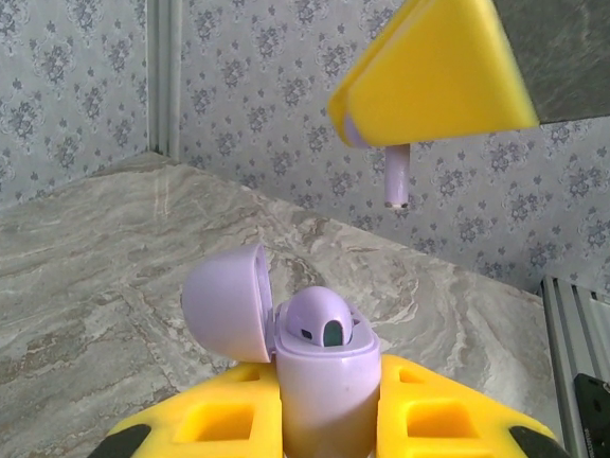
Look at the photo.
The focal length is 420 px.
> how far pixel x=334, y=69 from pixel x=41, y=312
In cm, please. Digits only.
50.7
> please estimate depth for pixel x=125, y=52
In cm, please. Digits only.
67.6
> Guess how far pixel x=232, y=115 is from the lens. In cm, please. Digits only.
75.3
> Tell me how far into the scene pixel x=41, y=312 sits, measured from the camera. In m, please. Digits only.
0.425
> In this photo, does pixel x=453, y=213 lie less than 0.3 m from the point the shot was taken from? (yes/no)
no
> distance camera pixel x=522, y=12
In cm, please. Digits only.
7.8
